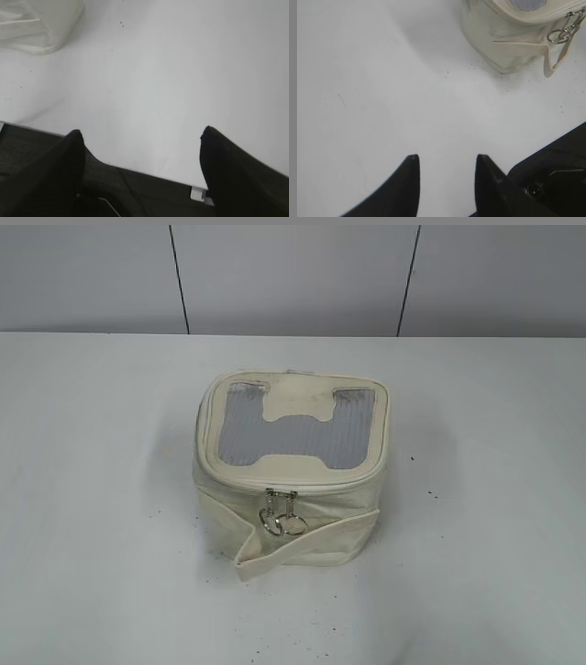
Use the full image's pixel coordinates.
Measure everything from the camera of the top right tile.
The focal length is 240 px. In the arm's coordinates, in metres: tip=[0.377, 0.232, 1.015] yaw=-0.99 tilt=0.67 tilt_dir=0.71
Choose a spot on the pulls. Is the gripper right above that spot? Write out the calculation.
Pulls: at (564, 30)
Spot straight below the gripper: (460, 179)
Error right in the picture ≈ 0.151 m
Error up in the picture ≈ 0.201 m
Picture right, in the arm's axes = (cos(yaw), sin(yaw)) = (cos(-0.99), sin(-0.99)) = (0.549, -0.836)
Picture up, in the arm's axes = (-sin(yaw), cos(yaw)) = (0.836, 0.549)
Move = error right × picture right + error up × picture up = 0.151 × (0.549, -0.836) + 0.201 × (0.836, 0.549) = (0.251, -0.016) m
Goal = tip + move = (0.377, 0.232) + (0.251, -0.016) = (0.628, 0.216) m
Distance to move = √(0.251² + (-0.016)²) = 0.252 m
Lined up (within 0.02 m)? 0.252 ≥ 0.02, so no
